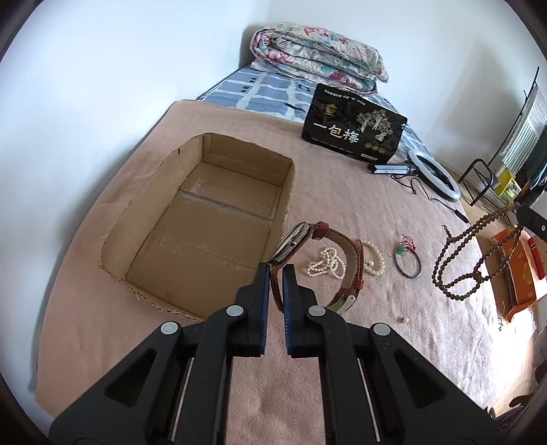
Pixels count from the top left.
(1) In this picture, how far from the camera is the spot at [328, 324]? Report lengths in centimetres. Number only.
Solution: 6.7
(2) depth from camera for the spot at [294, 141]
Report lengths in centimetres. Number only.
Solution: 47.8
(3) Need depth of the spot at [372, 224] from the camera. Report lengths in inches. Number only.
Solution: 14.2
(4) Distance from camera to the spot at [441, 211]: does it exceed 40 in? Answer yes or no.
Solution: no
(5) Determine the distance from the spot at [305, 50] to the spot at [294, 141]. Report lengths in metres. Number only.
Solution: 0.737
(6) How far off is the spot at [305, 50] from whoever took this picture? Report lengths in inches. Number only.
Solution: 31.9
